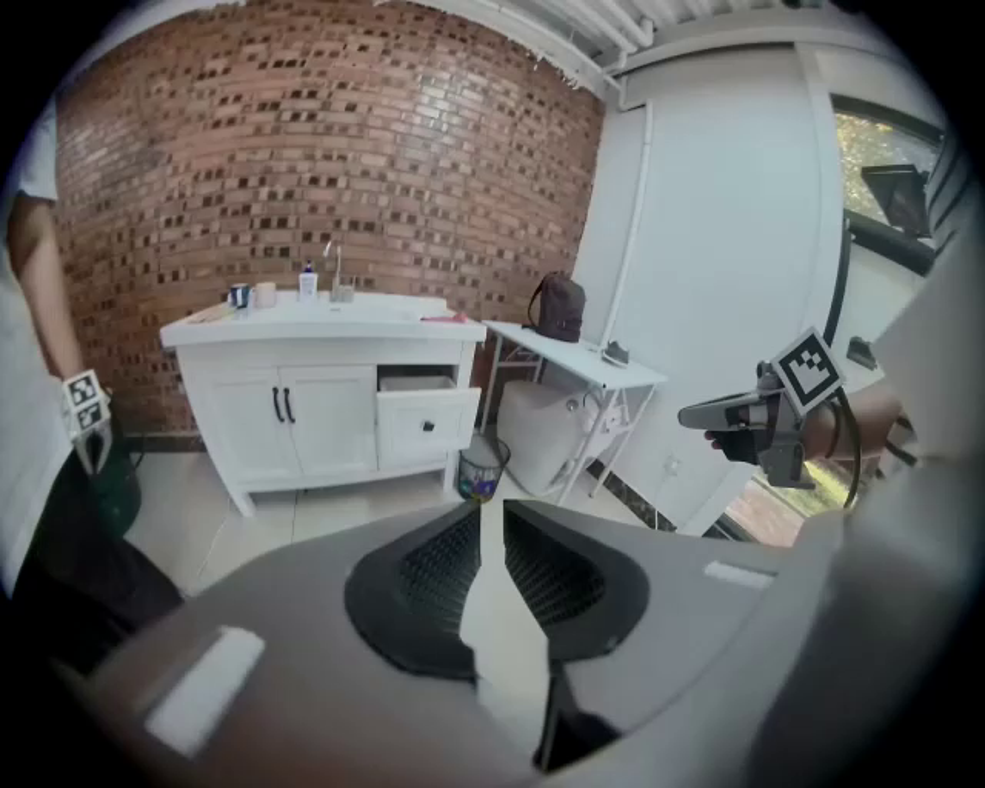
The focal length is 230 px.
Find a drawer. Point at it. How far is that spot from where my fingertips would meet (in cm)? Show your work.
Where the fingertips would meet: pixel (509, 499), depth ≈ 11.0 cm
Drawer: pixel (419, 422), depth ≈ 63.8 cm
Forward = object depth − fingertip depth = 63.8 − 11.0 = 52.8 cm
Right of the fingertips ≈ -21.9 cm
Down from the fingertips ≈ 3.2 cm
Total distance = √(forward² + right² + down²) = √(52.8² + (-21.9)² + 3.2²) = 57.3 cm
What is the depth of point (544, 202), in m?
1.132
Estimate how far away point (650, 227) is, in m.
0.970
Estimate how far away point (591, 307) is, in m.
1.382
